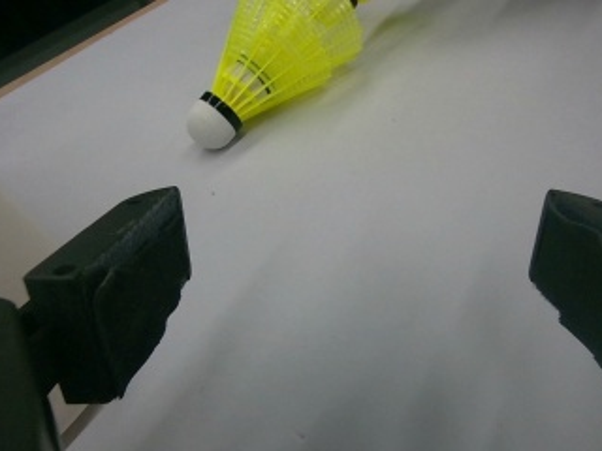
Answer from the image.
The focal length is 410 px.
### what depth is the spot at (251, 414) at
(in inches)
About 5.0 inches.

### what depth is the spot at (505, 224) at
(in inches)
About 5.9 inches.

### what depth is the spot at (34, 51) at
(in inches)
About 59.6 inches.

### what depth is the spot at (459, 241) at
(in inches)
About 5.9 inches.

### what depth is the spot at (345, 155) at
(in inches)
About 8.0 inches.

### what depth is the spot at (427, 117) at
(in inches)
About 8.2 inches.

